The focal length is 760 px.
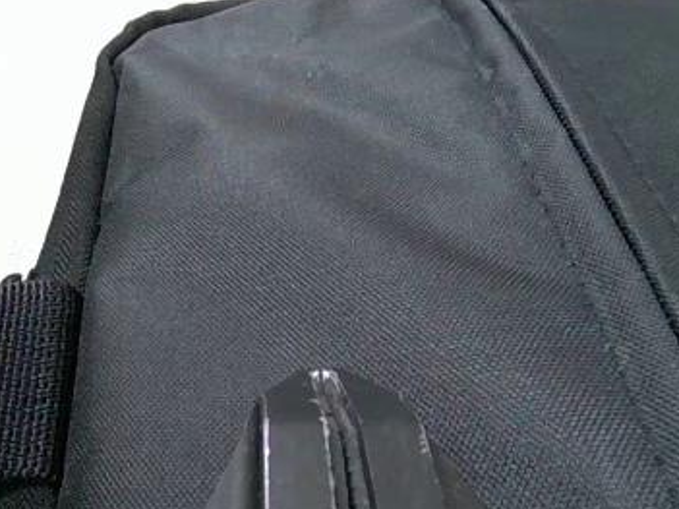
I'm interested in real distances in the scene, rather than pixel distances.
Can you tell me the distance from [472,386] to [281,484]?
44mm

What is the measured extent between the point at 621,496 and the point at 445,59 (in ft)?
0.361

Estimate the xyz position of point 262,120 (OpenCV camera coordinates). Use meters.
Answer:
(-0.016, -0.027, 0.159)

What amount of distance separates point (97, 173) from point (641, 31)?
0.398ft

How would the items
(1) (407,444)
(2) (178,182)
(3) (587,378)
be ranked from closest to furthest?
(1) (407,444) → (3) (587,378) → (2) (178,182)

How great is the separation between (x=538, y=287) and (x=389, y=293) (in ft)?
0.072

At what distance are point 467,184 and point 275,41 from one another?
7.6cm

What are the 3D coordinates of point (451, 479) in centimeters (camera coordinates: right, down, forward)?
(1.1, 2.1, 7.2)

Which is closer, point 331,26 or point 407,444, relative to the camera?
point 407,444

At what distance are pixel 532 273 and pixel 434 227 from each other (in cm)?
1.8

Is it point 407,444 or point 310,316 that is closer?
point 407,444

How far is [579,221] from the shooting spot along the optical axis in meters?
0.126

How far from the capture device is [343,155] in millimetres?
145

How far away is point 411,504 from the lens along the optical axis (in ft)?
0.220

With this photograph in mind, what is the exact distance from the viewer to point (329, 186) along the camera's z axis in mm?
138

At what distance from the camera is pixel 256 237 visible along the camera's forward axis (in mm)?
130

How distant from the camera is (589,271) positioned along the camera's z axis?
4.66 inches

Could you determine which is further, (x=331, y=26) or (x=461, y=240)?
(x=331, y=26)

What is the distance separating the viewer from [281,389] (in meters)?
0.085

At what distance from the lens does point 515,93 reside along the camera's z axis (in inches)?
6.13

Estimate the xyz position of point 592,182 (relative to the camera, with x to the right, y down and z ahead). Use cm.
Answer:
(4.2, -1.2, 13.2)

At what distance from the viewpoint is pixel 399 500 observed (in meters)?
0.067

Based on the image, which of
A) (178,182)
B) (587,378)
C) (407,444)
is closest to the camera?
(407,444)
